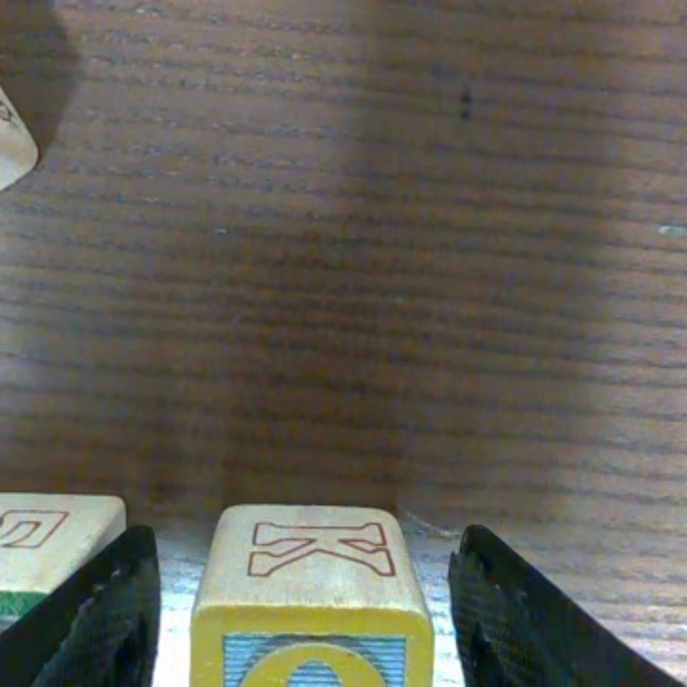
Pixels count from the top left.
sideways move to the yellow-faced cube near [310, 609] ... 2 millimetres right.
